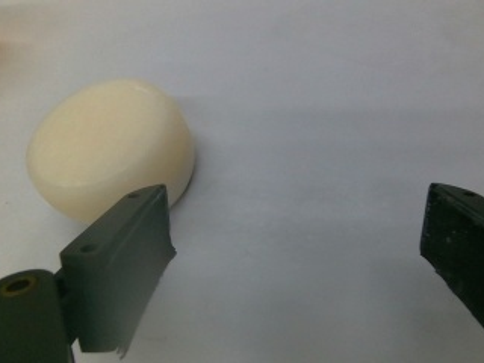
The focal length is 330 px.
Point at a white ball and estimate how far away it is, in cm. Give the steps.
Pixel: (111, 147)
Edges: (27, 168), (188, 131)
Span in the image = √((188 − 27)² + (168 − 131)²) = 165 px
Real span ≈ 6.5 cm
Depth = focal length × real span / span in the image = 330 × 6.5 / 165 = 13.0 cm
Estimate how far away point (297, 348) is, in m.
0.116
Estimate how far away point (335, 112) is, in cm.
16.7
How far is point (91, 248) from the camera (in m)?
0.067
